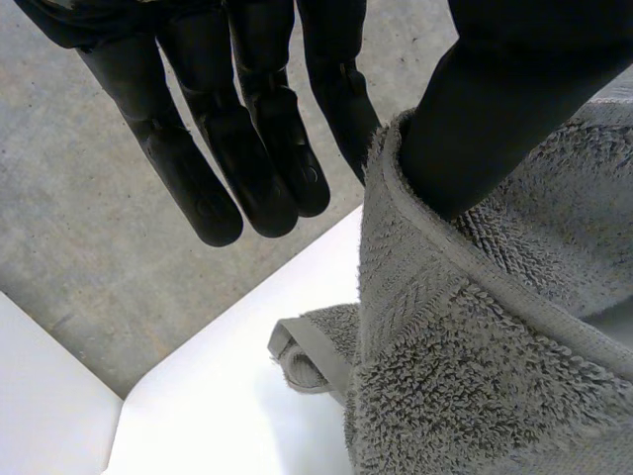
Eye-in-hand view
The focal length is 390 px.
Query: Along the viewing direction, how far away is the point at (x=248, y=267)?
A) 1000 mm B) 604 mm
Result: B
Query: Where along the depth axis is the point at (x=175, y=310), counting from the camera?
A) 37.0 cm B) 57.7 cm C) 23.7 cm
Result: B
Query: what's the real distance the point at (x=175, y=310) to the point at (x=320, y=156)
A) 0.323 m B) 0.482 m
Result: A
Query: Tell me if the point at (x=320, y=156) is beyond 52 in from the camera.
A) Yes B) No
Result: B
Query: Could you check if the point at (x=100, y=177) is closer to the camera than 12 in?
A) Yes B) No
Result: B
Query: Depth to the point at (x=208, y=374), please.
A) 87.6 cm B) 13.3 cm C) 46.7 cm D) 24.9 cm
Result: C
